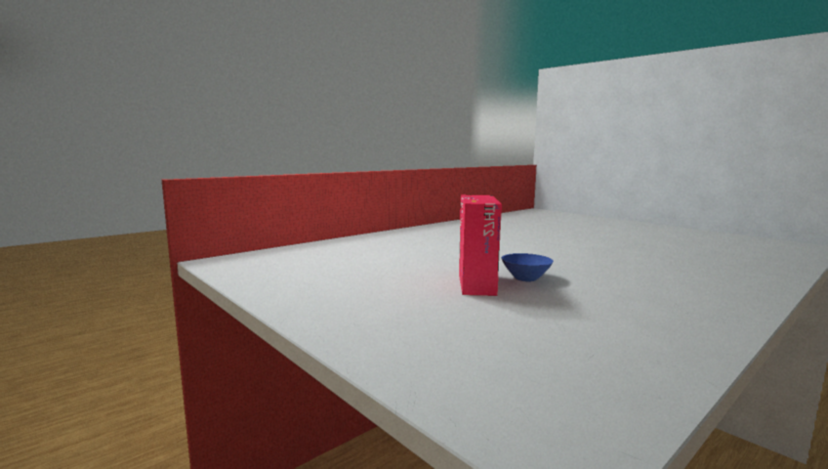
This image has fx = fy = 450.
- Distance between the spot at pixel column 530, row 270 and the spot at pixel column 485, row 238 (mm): 130 mm
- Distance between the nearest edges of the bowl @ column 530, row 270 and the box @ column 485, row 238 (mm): 19 mm
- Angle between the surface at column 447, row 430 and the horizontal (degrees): 0 degrees
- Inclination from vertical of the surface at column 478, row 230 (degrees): 0 degrees
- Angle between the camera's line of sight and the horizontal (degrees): 11 degrees
